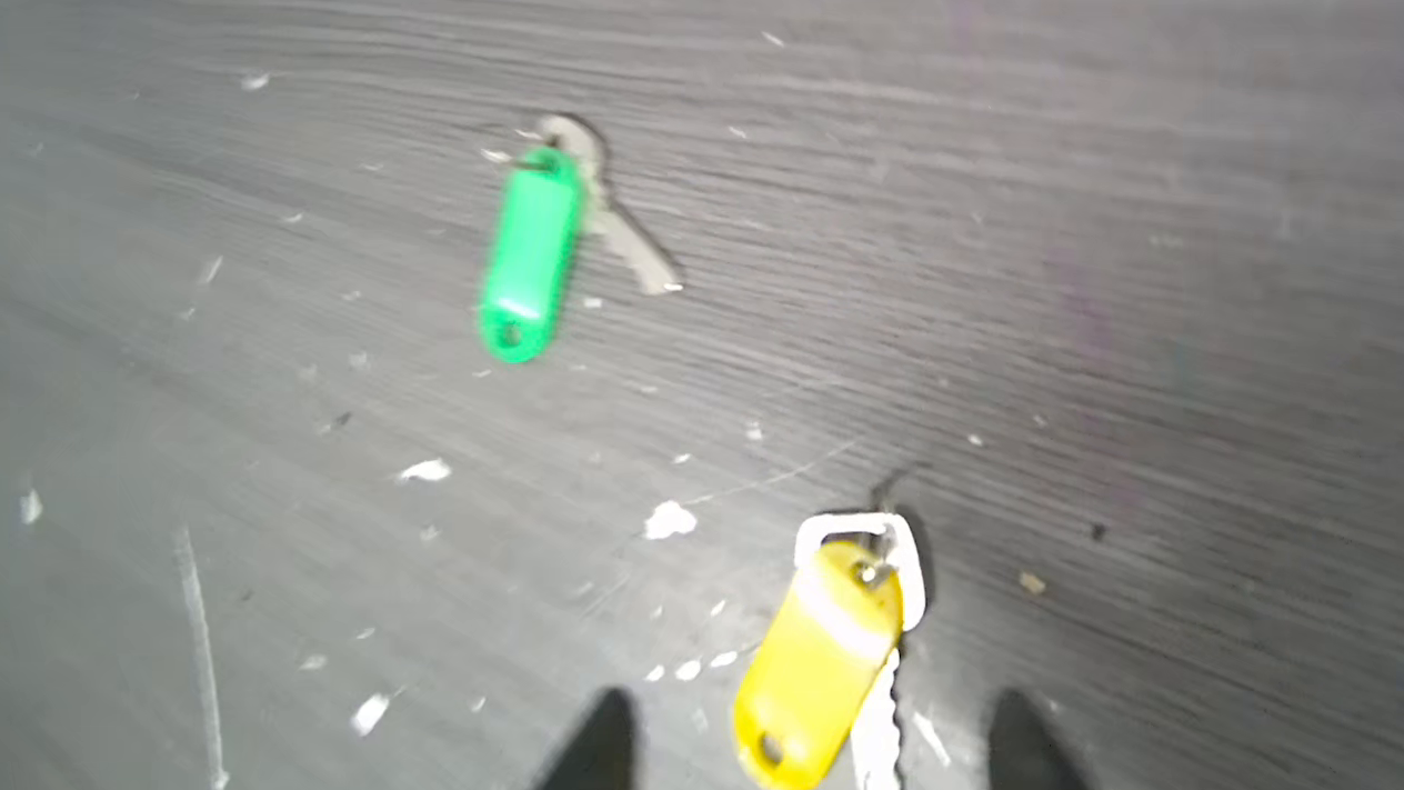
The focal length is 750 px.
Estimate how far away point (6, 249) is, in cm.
29.4
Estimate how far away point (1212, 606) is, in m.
0.119
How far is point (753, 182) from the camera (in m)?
0.159
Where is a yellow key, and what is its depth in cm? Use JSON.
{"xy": [830, 645], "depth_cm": 13.8}
